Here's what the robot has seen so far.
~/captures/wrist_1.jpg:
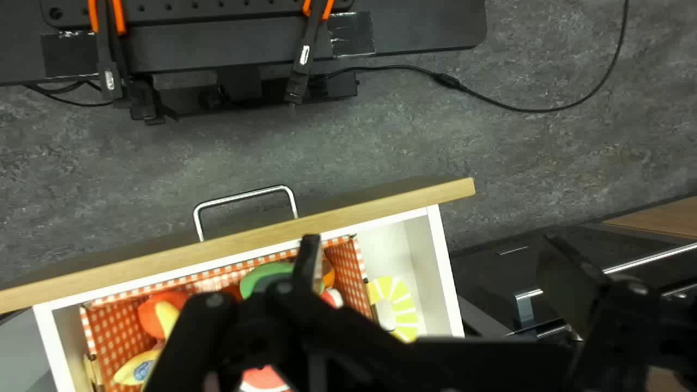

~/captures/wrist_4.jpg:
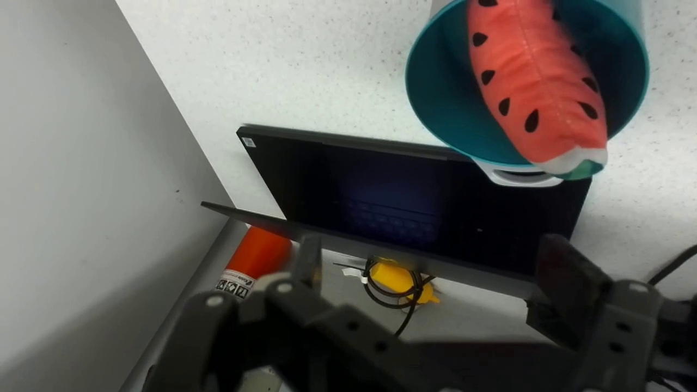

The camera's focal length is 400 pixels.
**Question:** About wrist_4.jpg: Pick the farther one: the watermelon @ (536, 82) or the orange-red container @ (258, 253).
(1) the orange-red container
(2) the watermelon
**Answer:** (1) the orange-red container

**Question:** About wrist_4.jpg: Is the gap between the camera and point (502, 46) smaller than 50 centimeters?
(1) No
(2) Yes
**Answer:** (2) Yes

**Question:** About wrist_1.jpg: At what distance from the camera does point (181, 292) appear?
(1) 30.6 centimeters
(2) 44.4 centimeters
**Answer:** (2) 44.4 centimeters

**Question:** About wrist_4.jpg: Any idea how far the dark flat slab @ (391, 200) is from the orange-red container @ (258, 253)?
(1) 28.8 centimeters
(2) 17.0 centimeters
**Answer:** (1) 28.8 centimeters

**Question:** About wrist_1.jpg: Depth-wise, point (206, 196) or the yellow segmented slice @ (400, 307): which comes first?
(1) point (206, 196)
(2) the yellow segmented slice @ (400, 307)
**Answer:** (2) the yellow segmented slice @ (400, 307)

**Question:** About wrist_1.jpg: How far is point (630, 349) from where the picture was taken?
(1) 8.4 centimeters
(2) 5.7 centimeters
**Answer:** (1) 8.4 centimeters

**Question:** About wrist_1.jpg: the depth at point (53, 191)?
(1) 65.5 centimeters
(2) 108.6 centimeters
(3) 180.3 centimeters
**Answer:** (2) 108.6 centimeters

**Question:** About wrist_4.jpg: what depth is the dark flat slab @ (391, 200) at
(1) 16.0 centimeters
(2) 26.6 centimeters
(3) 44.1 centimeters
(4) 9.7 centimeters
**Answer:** (3) 44.1 centimeters

